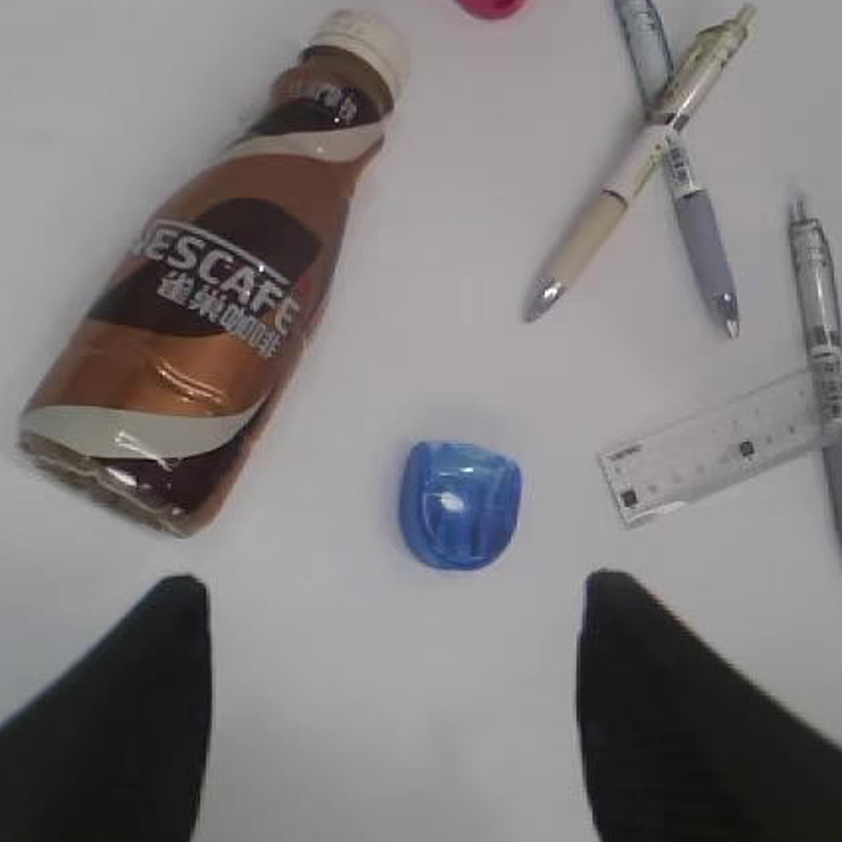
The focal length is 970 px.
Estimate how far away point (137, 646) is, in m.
0.10
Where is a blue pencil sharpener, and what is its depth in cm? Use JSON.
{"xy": [462, 506], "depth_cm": 30.5}
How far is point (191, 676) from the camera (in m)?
0.11
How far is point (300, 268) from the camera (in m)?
0.27
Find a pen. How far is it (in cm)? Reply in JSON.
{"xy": [825, 371], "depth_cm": 37.2}
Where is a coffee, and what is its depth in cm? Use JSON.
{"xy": [220, 321], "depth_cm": 25.1}
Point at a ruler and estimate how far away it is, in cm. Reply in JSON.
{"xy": [737, 430], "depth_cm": 36.1}
